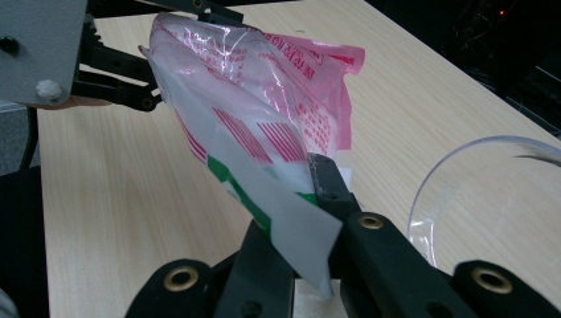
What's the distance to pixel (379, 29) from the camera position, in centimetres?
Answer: 53.5
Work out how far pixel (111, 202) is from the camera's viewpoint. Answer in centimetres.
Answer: 25.1
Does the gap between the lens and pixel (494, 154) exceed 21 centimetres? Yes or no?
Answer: no
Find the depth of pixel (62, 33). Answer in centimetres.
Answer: 8.1
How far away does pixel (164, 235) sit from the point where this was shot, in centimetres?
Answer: 23.9
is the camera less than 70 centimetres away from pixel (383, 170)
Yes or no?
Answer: yes
